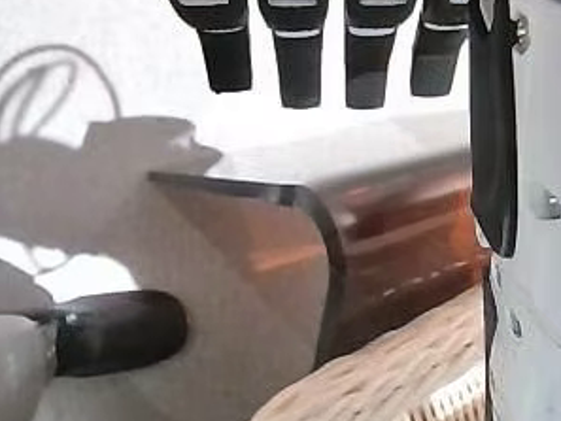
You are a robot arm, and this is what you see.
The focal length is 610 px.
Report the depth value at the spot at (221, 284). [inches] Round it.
24 inches
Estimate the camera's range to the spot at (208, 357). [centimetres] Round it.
60 centimetres
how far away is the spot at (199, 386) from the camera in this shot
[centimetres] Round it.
59 centimetres
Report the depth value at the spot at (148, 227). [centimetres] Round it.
59 centimetres
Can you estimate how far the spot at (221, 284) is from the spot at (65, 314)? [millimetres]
138 millimetres
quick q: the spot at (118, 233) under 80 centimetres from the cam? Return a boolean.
true
